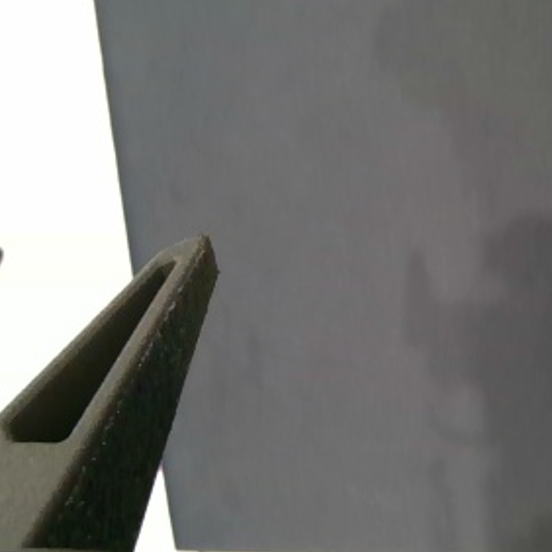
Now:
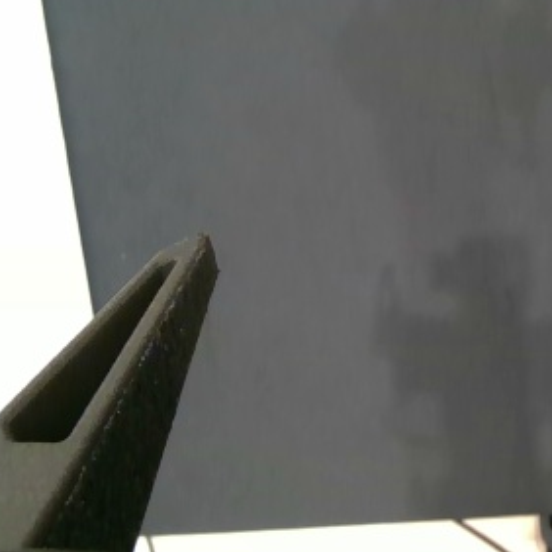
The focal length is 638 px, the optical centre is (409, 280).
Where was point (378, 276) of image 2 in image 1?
[429, 282]
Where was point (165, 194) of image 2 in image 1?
[212, 195]
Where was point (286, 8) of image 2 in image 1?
[336, 1]
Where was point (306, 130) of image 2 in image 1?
[355, 129]
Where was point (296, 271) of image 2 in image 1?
[345, 275]
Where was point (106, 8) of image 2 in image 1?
[153, 4]
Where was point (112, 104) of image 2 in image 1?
[159, 103]
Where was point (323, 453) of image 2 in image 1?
[371, 460]
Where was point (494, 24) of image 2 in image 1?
out of view
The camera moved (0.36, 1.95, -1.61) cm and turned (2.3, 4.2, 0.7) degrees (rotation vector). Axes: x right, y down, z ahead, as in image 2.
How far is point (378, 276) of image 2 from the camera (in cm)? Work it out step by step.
In image 1: (429, 282)
Lens distortion: small
Corrected for the turn = (429, 282) rotated by (-2.3, -4.2, -0.7) degrees = (382, 308)
Shift in y = 308 - 276 = 32 px
Pixels from centre = 308 - 280 = 28 px
Depth = (focal length × move down - pixels from centre × move ahead) / shift = (638 × 1.95 - 28 × (-1.61)) / 32 = (1244.1 - (-45.08)) / 32 = 1289.18 / 32 = 40.3 cm
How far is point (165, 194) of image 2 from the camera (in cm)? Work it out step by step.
In image 1: (212, 195)
Lens distortion: small
Corrected for the turn = (212, 195) rotated by (-2.3, -4.2, -0.7) degrees = (160, 222)
Shift in y = 222 - 194 = 28 px
Pixels from centre = 222 - 280 = -58 px
Depth = (focal length × move down - pixels from centre × move ahead) / shift = (638 × 1.95 - (-58) × (-1.61)) / 28 = (1244.1 - 93.38) / 28 = 1150.72 / 28 = 41.1 cm
